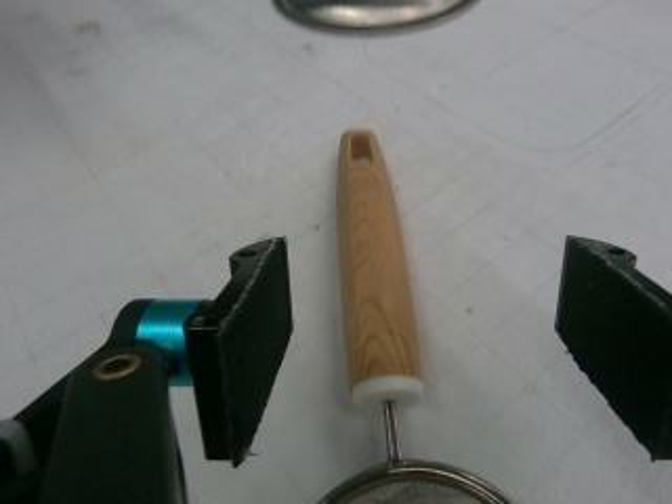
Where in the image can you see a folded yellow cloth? no folded yellow cloth visible
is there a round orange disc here no
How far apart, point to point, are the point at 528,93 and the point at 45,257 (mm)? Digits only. 231
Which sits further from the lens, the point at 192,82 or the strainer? point at 192,82
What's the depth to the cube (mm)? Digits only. cube not found
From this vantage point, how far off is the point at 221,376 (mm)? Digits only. 67
